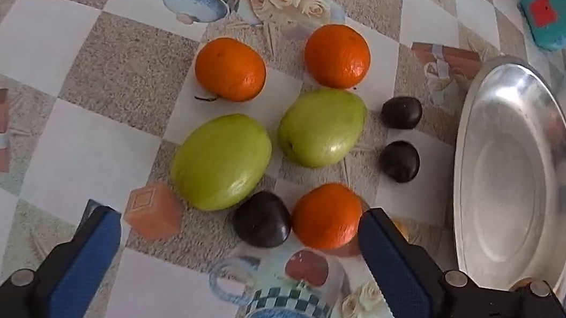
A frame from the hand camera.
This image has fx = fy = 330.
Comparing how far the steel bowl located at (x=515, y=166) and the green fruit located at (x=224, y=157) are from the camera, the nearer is the green fruit.
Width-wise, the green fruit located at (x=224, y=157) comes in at 4.9 cm.
